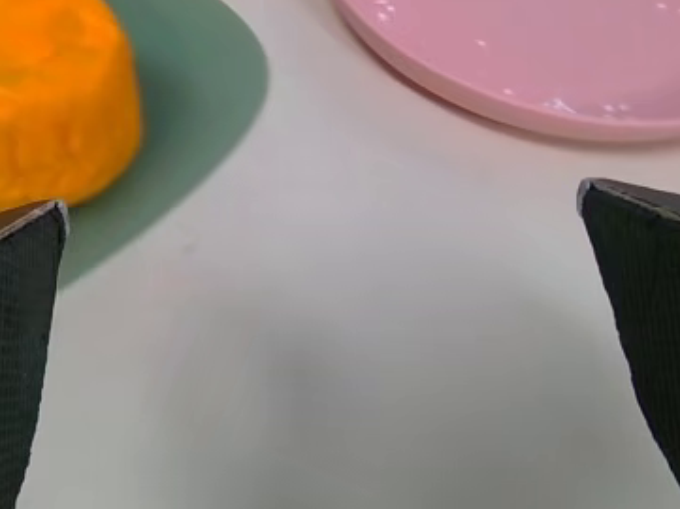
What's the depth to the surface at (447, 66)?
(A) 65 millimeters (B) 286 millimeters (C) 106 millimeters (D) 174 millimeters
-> B
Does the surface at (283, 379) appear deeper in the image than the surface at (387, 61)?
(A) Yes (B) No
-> B
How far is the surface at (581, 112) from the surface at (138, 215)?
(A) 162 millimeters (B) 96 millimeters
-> A
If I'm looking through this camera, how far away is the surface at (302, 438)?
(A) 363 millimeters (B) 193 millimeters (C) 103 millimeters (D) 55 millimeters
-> B
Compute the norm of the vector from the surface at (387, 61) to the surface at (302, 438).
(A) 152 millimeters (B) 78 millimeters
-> A
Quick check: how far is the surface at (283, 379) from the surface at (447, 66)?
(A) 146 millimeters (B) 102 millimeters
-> A
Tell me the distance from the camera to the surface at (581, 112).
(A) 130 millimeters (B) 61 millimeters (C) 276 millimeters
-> C
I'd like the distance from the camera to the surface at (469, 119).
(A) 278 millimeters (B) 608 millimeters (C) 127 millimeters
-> A
